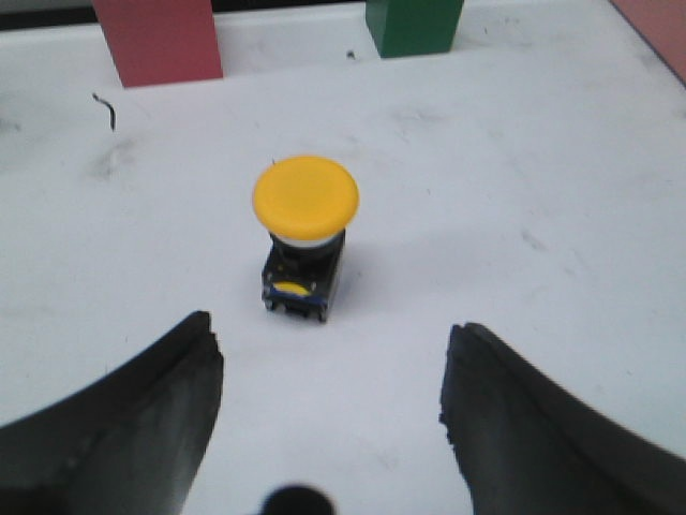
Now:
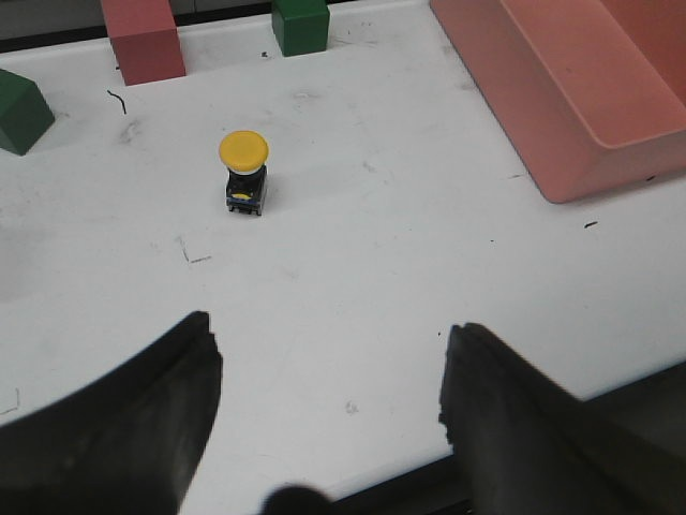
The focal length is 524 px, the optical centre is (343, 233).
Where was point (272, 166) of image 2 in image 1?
[355, 231]
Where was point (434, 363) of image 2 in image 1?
out of view
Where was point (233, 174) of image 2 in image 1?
[279, 245]
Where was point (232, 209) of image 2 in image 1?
[272, 307]
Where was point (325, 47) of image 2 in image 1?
[449, 49]
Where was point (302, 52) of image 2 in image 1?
[412, 53]
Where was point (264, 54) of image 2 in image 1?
[350, 54]
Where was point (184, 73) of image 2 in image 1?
[221, 75]
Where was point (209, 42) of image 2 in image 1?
[266, 34]
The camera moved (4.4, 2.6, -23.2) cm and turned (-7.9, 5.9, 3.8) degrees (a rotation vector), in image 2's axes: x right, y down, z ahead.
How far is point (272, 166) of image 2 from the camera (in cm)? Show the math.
Same point in image 1: (355, 231)
Lens distortion: small
Without the rotation = (355, 231) rotated by (7.9, -5.9, -3.8) degrees = (298, 159)
Parallax in x = 298 - 272 = 26 px
Pixels from centre = 298 - 343 = -45 px
Depth = (focal length * move right - pixels from centre * move ahead) / parallax = (524 * 4.4 - (-45) * (-23.2)) / 26 = (2305.6 - 1044) / 26 = 1261.6 / 26 = 48.5 cm
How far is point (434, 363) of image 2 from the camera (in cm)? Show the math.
Same point in image 1: out of view, so can't triangulate
Depth by eye ≈ 42.0 cm
